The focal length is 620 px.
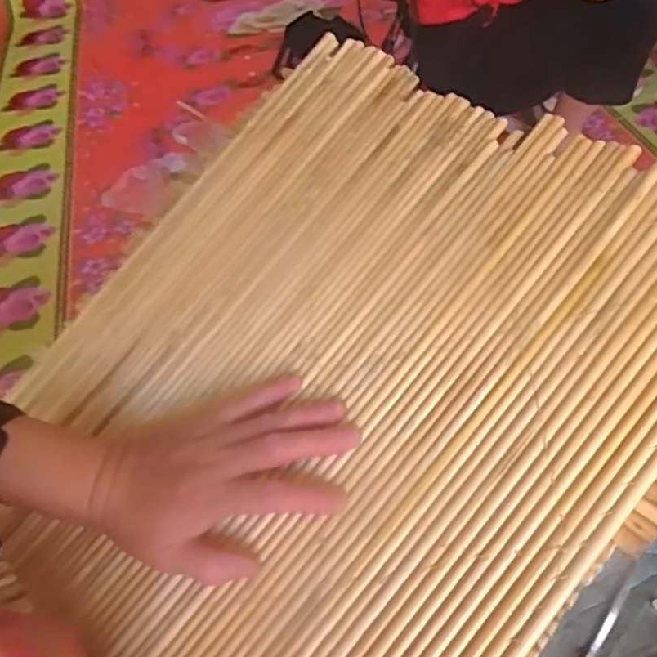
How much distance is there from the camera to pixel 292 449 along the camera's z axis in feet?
1.297

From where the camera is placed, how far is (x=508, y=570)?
0.308m

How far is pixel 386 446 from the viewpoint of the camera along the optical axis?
1.266 feet

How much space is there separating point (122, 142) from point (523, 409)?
1687 millimetres

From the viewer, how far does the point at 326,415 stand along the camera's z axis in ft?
1.349

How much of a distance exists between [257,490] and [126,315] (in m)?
0.240

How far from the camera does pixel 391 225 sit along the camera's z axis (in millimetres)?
474

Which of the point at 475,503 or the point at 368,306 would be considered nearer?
the point at 475,503

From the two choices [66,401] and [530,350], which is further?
[66,401]

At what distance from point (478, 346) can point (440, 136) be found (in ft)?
0.614

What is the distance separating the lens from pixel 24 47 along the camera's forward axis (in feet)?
7.703

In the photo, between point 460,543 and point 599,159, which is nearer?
point 460,543

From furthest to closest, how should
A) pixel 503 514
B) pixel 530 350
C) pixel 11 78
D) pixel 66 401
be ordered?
pixel 11 78 → pixel 66 401 → pixel 530 350 → pixel 503 514

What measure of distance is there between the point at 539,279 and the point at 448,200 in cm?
10.2

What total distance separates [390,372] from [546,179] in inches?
6.83

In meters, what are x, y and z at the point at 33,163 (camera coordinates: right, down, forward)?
(-0.701, -0.408, 1.838)

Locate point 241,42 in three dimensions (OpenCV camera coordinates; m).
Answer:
(-0.231, -0.878, 2.109)

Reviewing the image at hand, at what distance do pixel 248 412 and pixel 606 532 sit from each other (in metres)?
0.244

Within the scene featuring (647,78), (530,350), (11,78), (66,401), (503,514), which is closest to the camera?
(503,514)

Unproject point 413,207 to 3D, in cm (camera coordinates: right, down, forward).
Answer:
(6.8, -8.9, 46.9)

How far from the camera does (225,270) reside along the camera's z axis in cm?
53.8

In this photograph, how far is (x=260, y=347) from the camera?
0.479 metres

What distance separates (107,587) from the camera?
449mm
